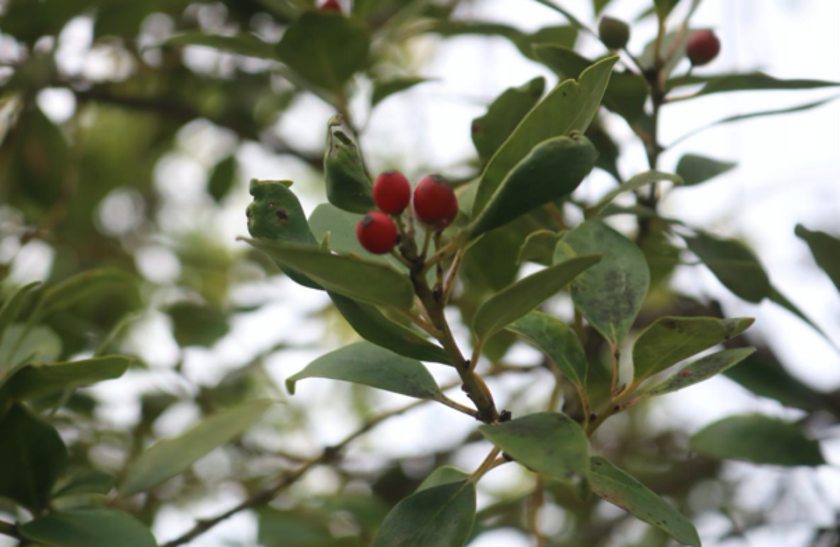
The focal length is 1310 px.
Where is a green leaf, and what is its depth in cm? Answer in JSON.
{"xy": [343, 274], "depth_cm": 25.1}
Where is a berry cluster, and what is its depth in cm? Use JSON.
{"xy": [397, 203], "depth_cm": 26.7}
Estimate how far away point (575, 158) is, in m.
0.253
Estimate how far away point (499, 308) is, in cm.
27.2
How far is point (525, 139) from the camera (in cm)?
26.9
